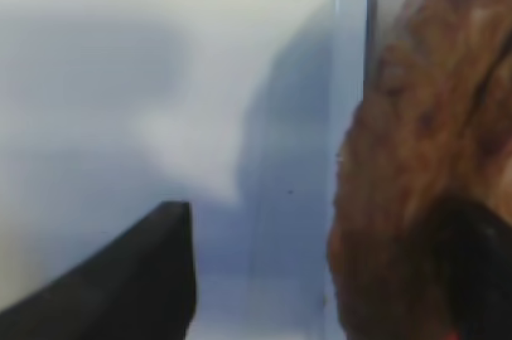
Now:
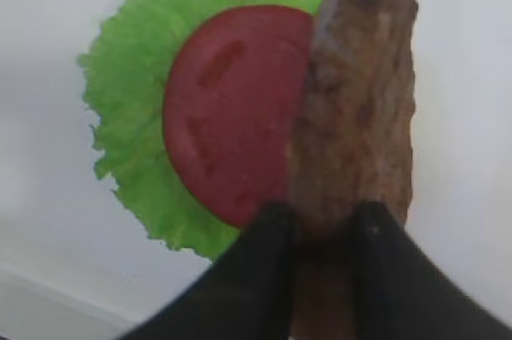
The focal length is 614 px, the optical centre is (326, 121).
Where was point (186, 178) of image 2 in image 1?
out of view
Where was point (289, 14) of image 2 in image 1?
out of view
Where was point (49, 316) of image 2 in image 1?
out of view
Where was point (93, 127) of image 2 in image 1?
out of view
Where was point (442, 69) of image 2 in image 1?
out of view
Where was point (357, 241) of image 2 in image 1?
on the gripper
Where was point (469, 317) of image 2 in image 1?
on the gripper
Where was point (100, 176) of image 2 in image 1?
out of view
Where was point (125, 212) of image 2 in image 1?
out of view
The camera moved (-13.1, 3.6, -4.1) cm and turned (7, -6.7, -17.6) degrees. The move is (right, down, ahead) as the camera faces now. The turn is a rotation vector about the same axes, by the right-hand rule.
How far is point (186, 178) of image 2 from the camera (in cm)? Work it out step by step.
Match in image 1: out of view, so can't triangulate
Depth ≈ 23.0 cm
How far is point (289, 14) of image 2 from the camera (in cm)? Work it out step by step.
Match in image 1: out of view, so can't triangulate
Depth ≈ 21.2 cm
